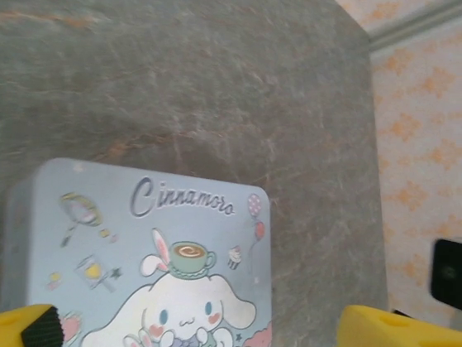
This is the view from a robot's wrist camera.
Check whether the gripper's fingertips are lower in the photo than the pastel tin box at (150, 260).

Yes.

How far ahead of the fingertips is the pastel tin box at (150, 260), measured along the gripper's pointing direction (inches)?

Looks like 3.1 inches.

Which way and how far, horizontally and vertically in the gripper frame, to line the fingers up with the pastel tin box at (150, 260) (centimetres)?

To line the gripper up with the pastel tin box at (150, 260) in its own frame, it should move 2.7 centimetres left and 3.7 centimetres down.

